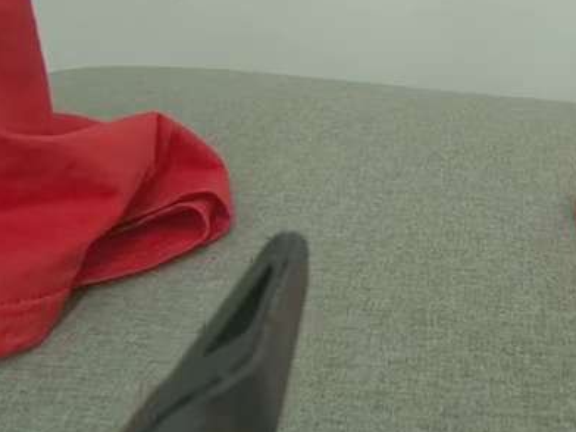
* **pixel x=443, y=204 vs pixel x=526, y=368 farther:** Pixel x=443, y=204.
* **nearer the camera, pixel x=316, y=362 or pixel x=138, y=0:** Pixel x=316, y=362.
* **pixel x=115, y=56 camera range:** 25.5 inches.
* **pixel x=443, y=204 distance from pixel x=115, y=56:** 16.9 inches.
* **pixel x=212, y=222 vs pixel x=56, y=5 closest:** Pixel x=212, y=222.
